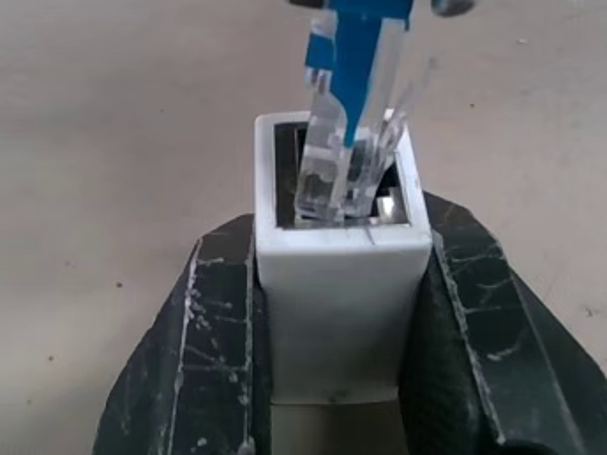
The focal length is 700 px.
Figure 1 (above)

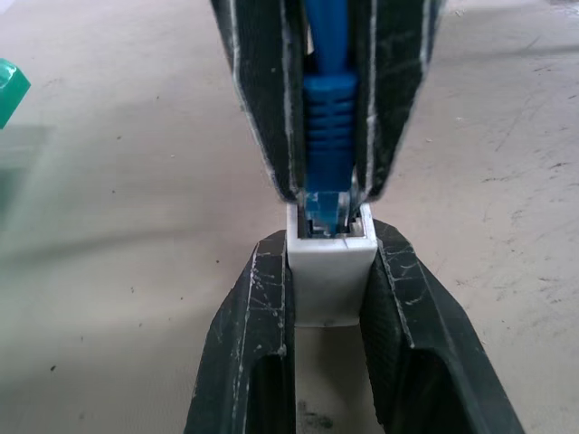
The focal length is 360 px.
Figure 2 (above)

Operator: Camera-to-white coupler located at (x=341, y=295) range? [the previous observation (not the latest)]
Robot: 78 millimeters or so.
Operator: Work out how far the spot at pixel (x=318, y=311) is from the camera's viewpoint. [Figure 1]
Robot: Estimated at 80 millimeters.
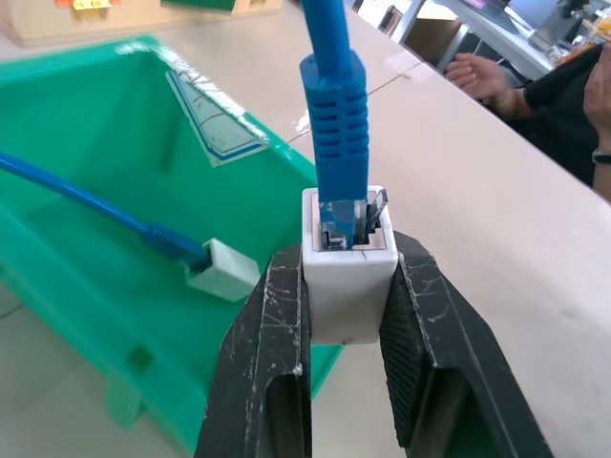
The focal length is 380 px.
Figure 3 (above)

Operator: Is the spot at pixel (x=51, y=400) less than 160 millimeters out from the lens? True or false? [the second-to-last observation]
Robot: true
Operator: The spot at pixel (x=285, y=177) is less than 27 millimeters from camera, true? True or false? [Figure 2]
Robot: false
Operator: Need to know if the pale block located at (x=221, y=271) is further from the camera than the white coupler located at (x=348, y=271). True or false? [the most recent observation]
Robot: true
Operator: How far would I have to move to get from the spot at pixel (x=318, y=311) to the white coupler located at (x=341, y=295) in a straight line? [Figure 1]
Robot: Looks like 4 millimeters.
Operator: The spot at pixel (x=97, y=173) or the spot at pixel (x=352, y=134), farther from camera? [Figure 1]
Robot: The spot at pixel (x=97, y=173), I'd say.
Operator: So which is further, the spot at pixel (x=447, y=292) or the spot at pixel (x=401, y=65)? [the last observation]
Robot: The more distant is the spot at pixel (x=401, y=65).
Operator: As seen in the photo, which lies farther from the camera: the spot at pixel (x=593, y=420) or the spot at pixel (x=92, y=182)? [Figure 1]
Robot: I'd go with the spot at pixel (x=92, y=182).
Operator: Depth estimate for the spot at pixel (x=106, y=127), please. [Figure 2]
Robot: It's about 158 millimeters away.
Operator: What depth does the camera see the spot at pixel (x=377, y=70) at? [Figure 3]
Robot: Estimated at 498 millimeters.
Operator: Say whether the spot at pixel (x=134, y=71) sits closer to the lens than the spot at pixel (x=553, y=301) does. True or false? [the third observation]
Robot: true
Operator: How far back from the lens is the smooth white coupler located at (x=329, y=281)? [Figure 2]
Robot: About 78 millimeters from the camera.
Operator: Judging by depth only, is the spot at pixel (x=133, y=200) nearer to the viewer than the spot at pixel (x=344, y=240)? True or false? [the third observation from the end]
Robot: false
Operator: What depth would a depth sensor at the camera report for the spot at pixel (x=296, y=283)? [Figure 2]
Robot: About 79 millimeters from the camera.
